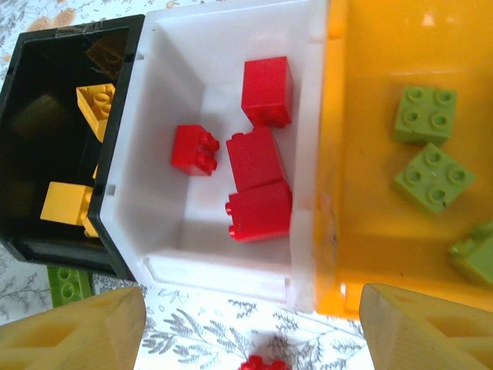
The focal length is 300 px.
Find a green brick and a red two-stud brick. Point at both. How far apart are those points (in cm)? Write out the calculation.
Green brick: at (432, 181), depth ≈ 17.5 cm
Red two-stud brick: at (196, 146), depth ≈ 21.8 cm
Difference in the image plane ≈ 14.8 cm
Depth difference = 21.8 - 17.5 = 4.3 cm
Total distance = √(difference in the image plane² + depth difference²) = √(14.8² + 4.3²) = 15.4 cm
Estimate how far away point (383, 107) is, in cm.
21.3
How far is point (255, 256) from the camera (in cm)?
21.7
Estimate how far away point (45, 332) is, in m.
0.070
